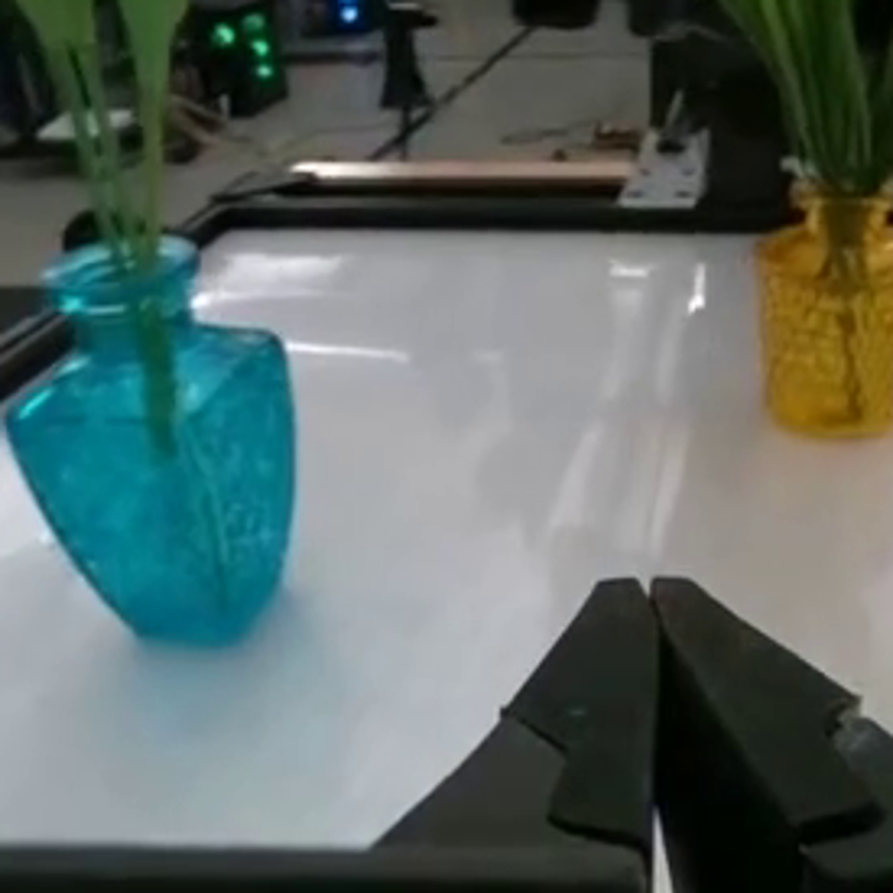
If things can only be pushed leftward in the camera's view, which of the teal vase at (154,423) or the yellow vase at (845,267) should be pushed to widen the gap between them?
the teal vase
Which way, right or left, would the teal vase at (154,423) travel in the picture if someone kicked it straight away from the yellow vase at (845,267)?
left
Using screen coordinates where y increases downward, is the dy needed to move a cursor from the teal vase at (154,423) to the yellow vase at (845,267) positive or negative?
negative
